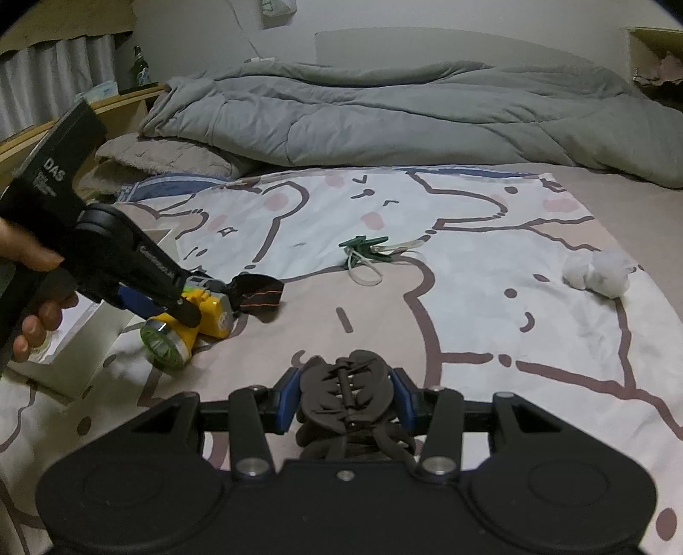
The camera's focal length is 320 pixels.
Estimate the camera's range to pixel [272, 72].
It's 0.800 meters away.
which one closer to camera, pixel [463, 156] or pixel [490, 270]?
Pixel [490, 270] is nearer the lens.
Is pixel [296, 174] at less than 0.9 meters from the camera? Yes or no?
Yes
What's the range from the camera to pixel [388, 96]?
About 0.689 meters from the camera.
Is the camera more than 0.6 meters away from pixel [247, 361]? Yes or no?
No
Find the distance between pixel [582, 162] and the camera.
About 0.621 meters from the camera.
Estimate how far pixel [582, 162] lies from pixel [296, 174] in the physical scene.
The distance is about 0.735 meters.
